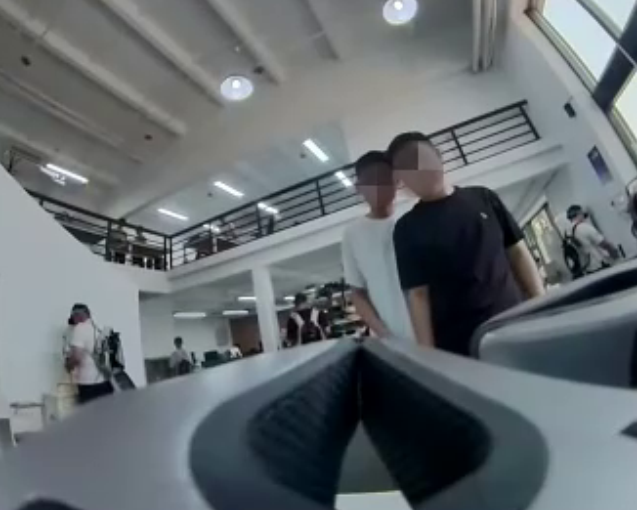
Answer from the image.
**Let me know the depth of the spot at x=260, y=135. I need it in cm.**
About 541.0 cm

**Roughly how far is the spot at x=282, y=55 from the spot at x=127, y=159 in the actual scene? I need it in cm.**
About 430.8 cm

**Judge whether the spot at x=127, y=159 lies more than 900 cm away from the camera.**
Nope

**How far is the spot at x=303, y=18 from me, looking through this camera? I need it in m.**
About 3.898 m

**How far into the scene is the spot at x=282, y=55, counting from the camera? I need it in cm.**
About 460.3 cm

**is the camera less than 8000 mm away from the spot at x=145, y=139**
Yep

